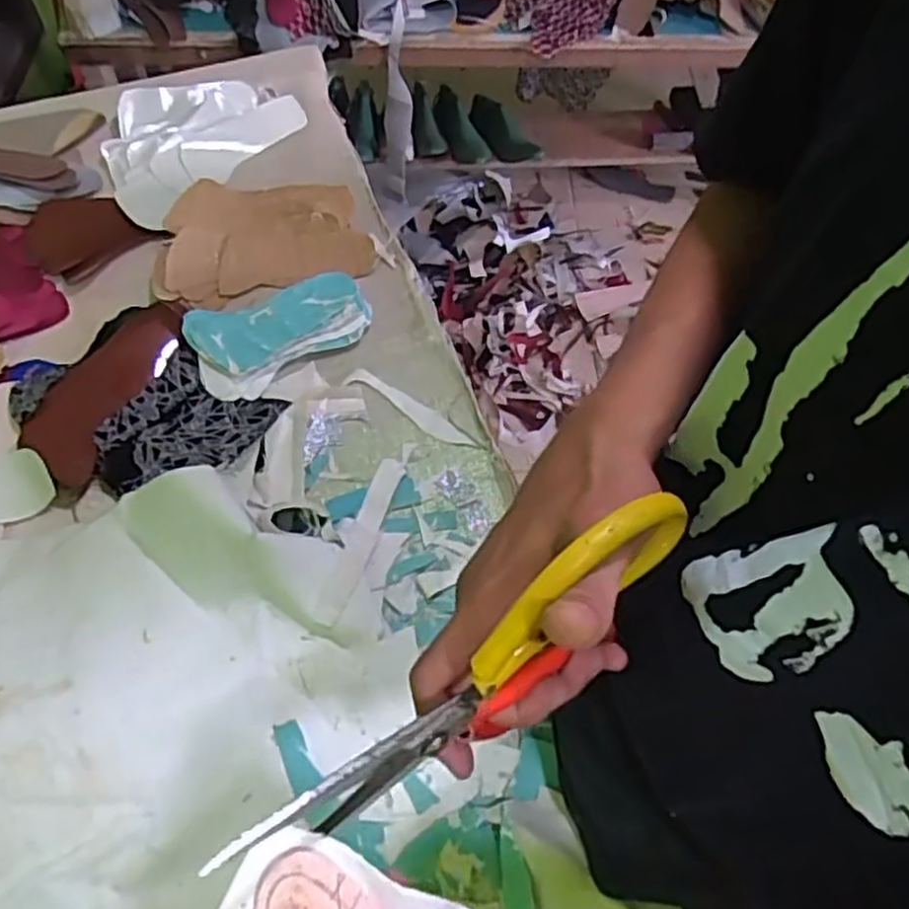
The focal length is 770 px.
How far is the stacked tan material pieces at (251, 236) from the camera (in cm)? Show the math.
Edge pixels: (158, 255), (376, 265)
Physical size: about 23.8 cm
Size in pixels = sqrt((376 - 158)^2 + (265 - 255)^2) = 218 px
Depth = focal length * physical size / size in pixels = 770 * 23.8 / 218 = 84.1 cm
